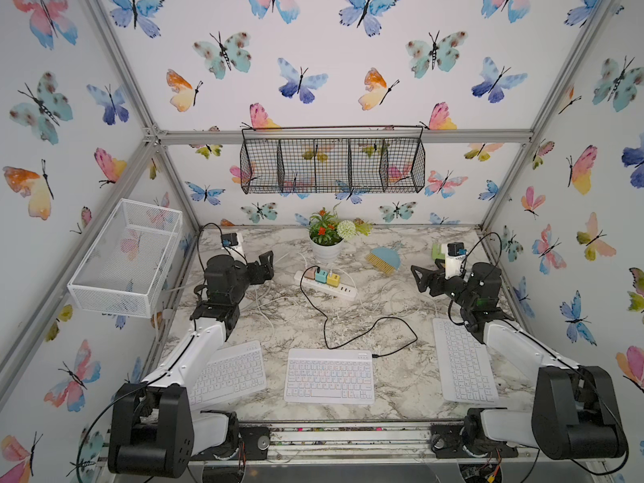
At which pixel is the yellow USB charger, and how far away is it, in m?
(333, 280), 0.993 m
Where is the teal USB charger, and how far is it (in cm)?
(321, 277), 100.2 cm
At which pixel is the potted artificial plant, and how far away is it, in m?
(327, 234), 1.006 m
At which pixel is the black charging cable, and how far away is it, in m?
(415, 334), 0.941 m
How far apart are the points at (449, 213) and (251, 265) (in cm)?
86.0
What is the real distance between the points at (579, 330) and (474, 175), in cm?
57.7
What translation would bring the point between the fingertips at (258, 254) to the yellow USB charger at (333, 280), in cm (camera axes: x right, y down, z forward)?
21.4, 8.4, 14.3
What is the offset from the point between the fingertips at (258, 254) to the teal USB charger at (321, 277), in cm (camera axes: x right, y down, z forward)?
17.3, 7.4, 15.2
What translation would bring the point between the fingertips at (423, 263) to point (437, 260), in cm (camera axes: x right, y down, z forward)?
4.4, -0.8, 0.8
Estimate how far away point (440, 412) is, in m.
0.81
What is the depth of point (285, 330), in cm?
94.9
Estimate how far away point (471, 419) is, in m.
0.68
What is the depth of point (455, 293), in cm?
74.9
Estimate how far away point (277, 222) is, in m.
1.26
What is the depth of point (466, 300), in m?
0.72
